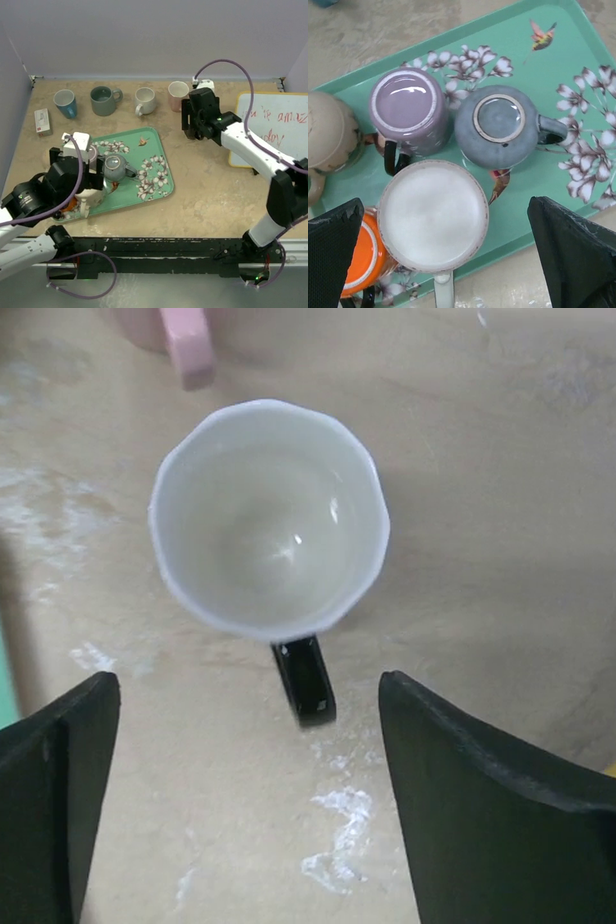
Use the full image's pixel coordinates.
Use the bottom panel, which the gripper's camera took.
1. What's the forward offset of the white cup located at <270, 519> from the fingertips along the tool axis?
around 85 mm
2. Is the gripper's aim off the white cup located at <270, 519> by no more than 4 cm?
yes
